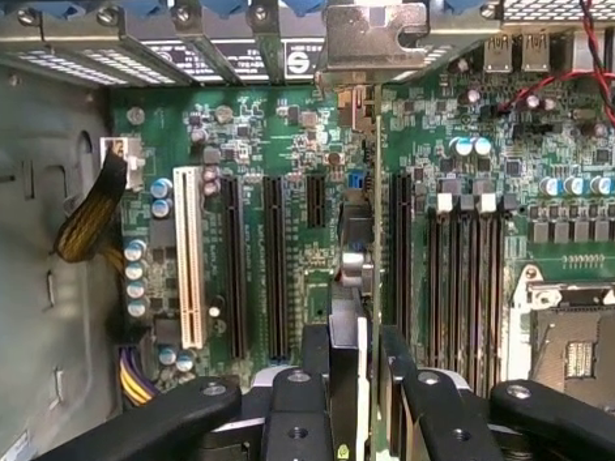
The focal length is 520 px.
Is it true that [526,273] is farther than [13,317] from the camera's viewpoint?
Yes

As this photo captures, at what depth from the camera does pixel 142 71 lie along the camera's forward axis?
0.624ft

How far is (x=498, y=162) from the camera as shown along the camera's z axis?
0.251m

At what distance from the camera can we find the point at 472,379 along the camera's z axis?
0.864 feet

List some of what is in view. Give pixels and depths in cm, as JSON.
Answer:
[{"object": "CPU socket", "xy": [580, 348], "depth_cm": 26.5}, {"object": "gpu", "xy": [349, 323], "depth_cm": 14.5}]

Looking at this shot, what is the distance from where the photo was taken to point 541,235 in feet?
0.820

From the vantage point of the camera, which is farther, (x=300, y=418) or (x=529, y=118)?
(x=529, y=118)

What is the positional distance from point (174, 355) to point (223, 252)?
0.183 ft

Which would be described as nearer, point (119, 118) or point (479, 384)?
point (119, 118)

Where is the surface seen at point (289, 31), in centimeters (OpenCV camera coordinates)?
(-0.5, -5.4, 13.6)

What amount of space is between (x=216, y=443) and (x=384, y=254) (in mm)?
168

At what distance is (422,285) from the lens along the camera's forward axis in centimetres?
25.8

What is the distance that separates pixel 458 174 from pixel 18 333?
19.8 cm

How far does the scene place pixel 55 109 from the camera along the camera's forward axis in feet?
0.649

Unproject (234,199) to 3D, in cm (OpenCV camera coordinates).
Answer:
(-3.4, -1.5, 23.9)

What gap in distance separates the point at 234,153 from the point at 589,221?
0.586 feet

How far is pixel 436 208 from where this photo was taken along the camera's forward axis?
235 millimetres

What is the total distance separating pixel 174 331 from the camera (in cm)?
25.3
